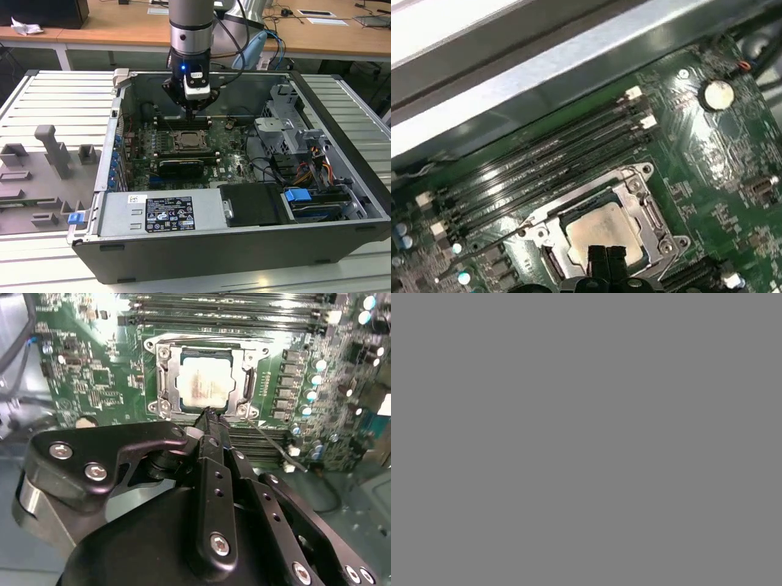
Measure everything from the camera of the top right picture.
Weighing the surface at 477,233 against the surface at 403,106 for camera distance, the nearer is the surface at 403,106.
The silvery cpu cover at 642,194 appears at a camera distance of 8.9 inches.
By my estimate, the surface at 564,174 is 9.0 inches from the camera.
Relative to the camera, the surface at 579,144 sits at a depth of 9.0 inches.
From the lens, the surface at 462,71 is about 3.1 inches away.
